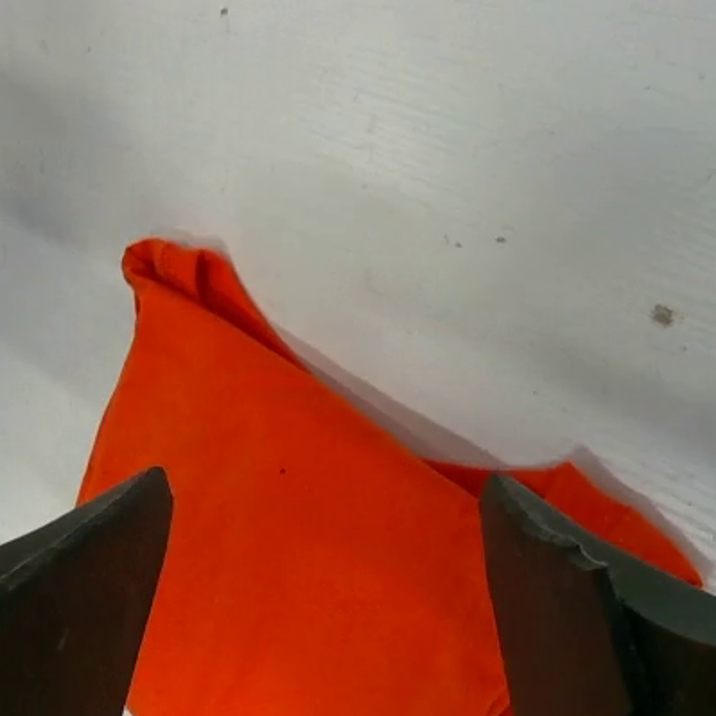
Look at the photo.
My fingers vs the fabric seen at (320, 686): how far apart, left to right? Measure in m. Answer: Best guess: 0.006 m to the left.
